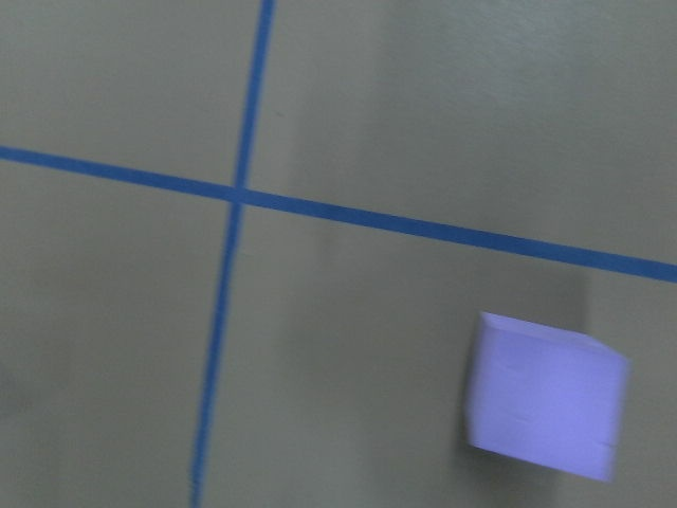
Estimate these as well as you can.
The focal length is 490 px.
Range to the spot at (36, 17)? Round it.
36 centimetres
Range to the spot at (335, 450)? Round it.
32 centimetres
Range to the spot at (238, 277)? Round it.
33 centimetres
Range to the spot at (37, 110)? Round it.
36 centimetres
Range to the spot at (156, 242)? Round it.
34 centimetres
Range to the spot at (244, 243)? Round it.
33 centimetres
